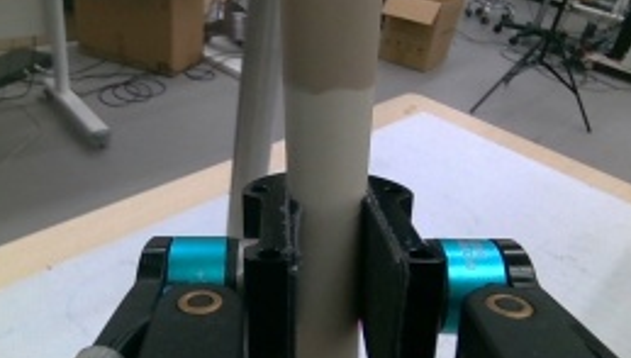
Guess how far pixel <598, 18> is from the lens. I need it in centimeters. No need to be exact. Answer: 385 centimeters
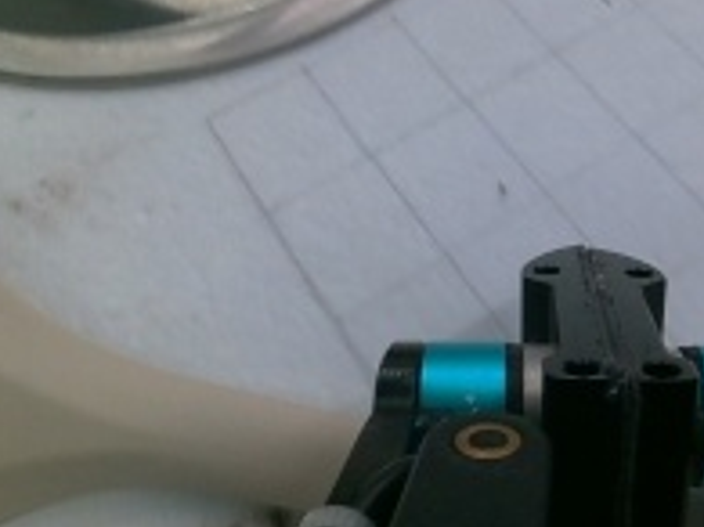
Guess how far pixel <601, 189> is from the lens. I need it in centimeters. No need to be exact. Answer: 12 centimeters
